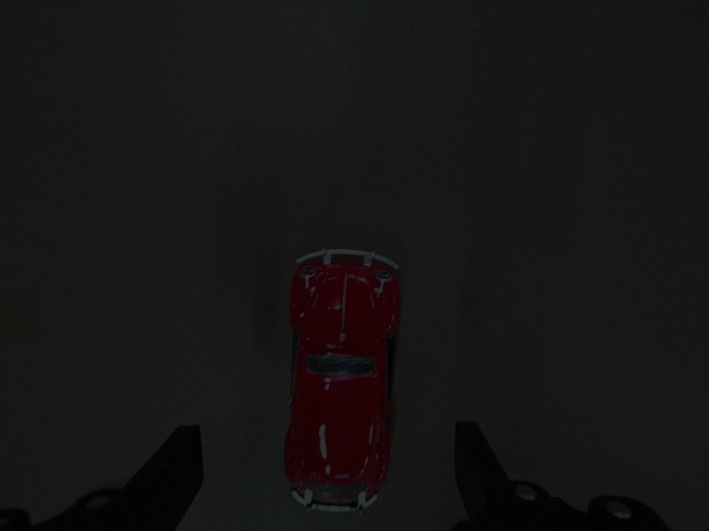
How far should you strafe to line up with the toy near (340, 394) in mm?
4mm to the right

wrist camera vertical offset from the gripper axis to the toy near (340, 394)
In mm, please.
19mm up

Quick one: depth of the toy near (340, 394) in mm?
Around 153mm

